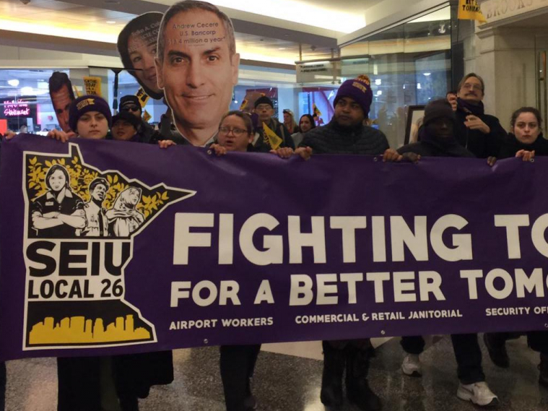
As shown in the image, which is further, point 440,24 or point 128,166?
point 440,24

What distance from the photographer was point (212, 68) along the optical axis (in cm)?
479

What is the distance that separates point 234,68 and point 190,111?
0.41 metres

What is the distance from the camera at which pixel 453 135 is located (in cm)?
387

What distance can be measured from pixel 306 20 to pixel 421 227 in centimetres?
1096

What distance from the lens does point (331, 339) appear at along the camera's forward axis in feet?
11.6

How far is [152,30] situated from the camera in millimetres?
5261

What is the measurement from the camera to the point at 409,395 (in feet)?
13.1

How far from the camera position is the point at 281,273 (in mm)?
3459

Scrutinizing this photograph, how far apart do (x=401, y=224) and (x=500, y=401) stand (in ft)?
3.67

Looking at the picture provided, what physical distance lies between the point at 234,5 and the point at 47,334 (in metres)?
9.48

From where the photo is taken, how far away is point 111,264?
3.27m

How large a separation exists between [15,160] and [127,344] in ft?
2.96

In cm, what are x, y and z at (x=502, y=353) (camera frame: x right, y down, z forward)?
(139, 90, 446)

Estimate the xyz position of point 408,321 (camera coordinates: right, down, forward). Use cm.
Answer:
(64, 56, 353)

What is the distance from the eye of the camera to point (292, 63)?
65.1ft

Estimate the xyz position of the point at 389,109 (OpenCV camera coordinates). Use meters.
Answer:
(1.80, -1.50, 11.54)

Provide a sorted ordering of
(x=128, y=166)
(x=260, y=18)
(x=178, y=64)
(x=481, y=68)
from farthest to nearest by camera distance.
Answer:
(x=260, y=18), (x=481, y=68), (x=178, y=64), (x=128, y=166)

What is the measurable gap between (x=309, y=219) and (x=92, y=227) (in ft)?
3.23

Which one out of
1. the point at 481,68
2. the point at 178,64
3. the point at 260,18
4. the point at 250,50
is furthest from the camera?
the point at 250,50

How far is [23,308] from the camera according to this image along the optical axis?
10.3 ft

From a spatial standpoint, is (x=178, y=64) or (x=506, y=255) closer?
(x=506, y=255)

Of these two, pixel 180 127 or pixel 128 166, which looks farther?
pixel 180 127
